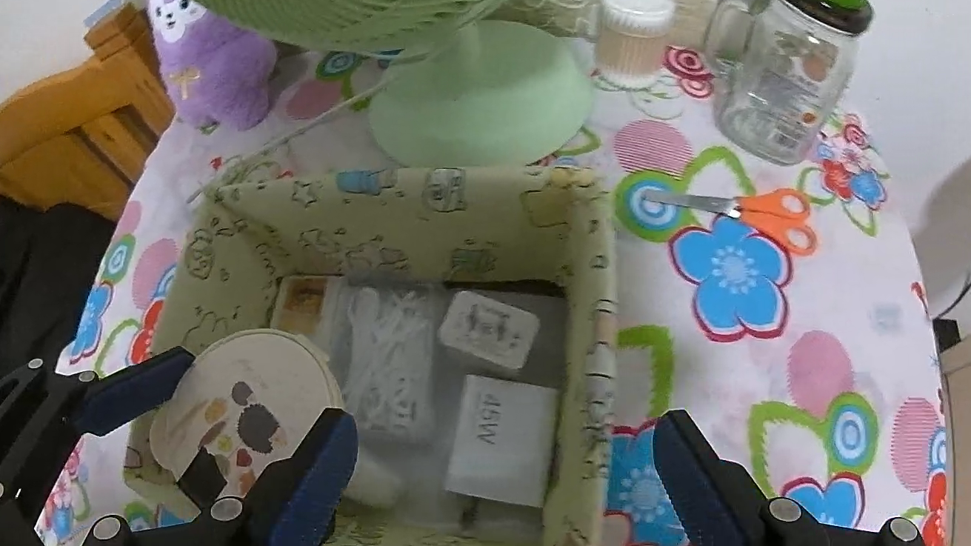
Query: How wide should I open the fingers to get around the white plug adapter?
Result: 1.0 inches.
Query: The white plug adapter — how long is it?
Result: 1.6 inches.
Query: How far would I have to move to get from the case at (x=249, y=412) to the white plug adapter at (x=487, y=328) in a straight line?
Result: 4.1 inches.
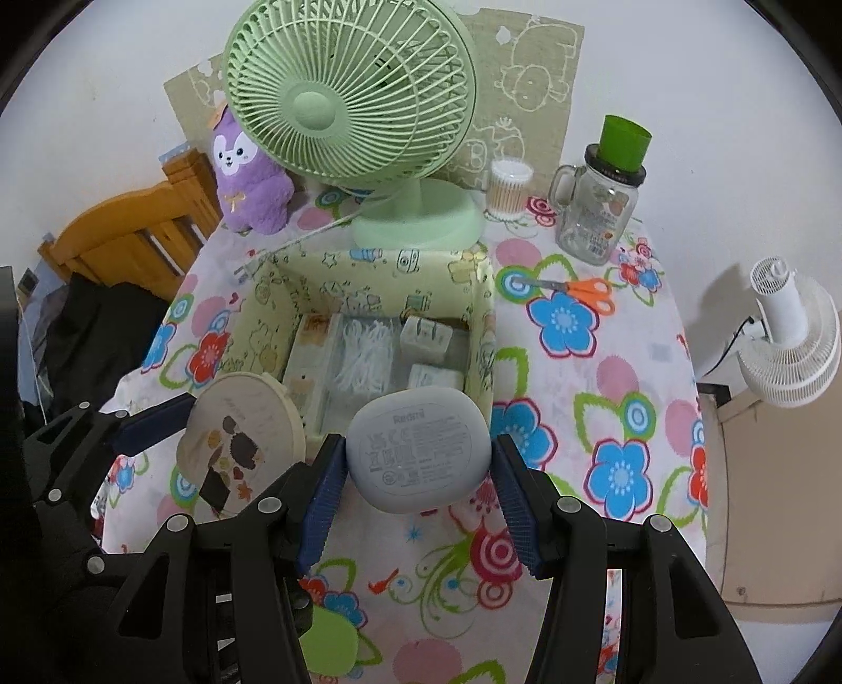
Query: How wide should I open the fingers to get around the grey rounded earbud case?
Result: 2.0 inches.
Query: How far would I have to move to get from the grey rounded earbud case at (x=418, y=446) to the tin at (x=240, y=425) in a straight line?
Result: 3.6 inches.
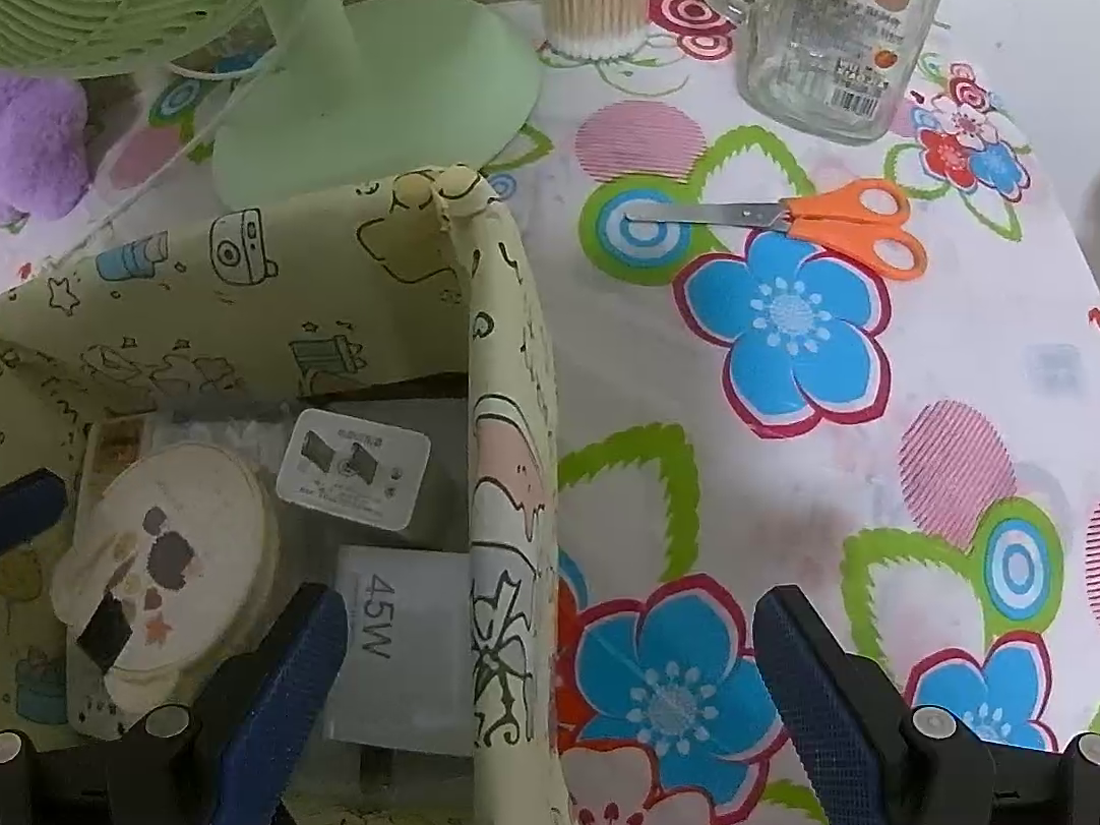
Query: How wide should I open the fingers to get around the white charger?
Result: 1.0 inches.
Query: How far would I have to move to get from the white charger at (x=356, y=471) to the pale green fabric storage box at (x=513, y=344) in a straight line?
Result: 2.5 inches.
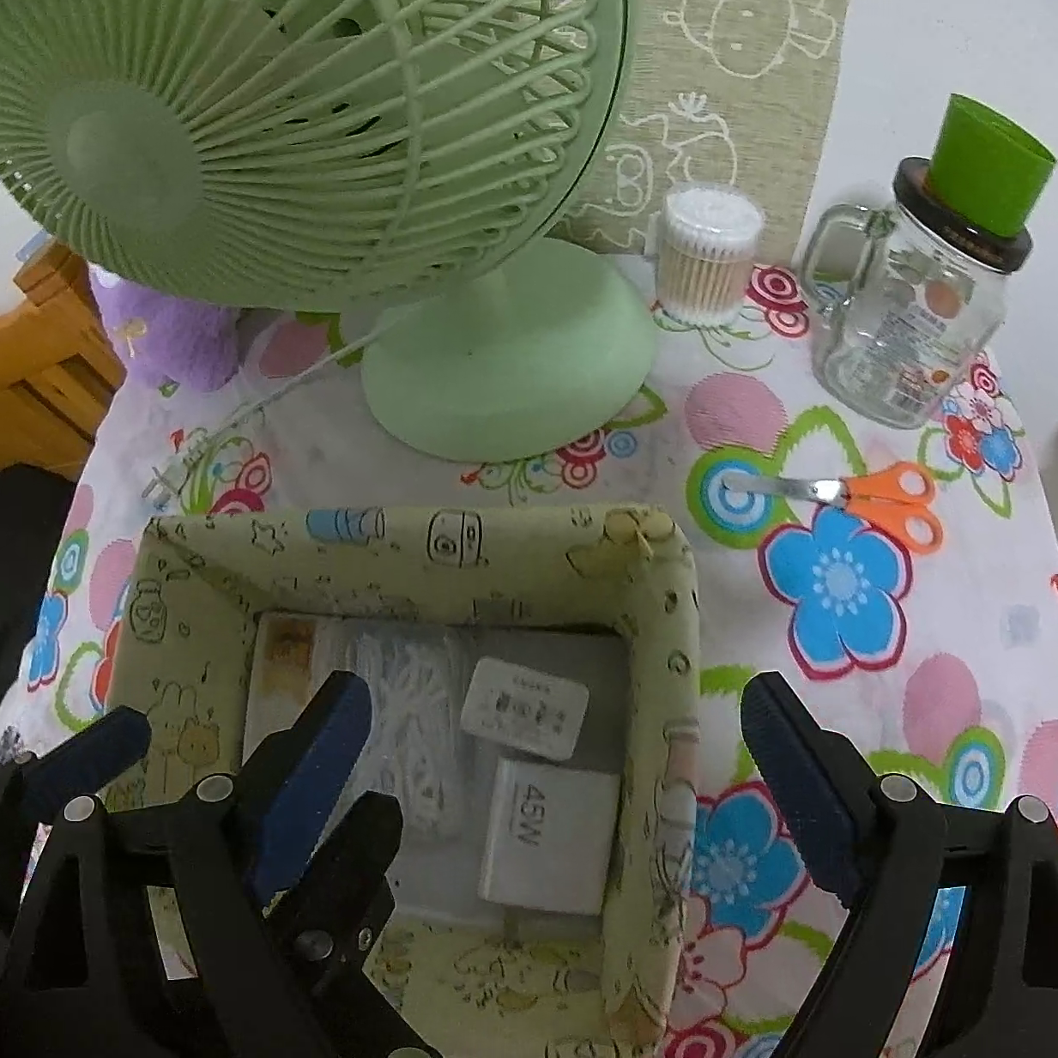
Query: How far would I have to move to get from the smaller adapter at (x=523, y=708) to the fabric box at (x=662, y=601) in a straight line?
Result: 2.5 inches.
